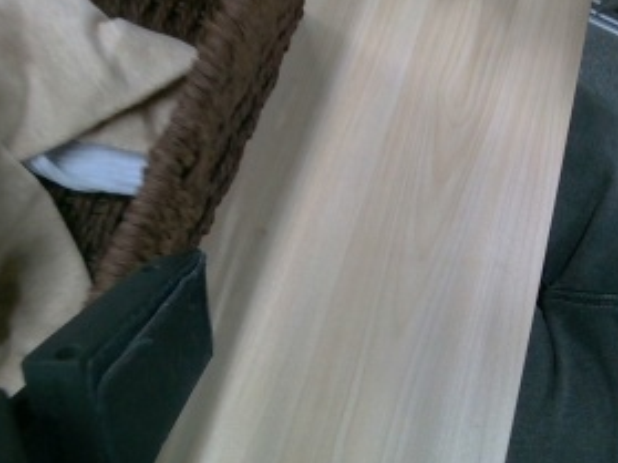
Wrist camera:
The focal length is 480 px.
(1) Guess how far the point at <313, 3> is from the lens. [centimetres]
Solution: 27.0
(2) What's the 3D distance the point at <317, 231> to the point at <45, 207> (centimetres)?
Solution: 11.5
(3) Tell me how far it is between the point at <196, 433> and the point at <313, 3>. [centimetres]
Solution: 22.6
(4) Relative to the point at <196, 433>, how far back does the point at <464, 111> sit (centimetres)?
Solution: 5.8
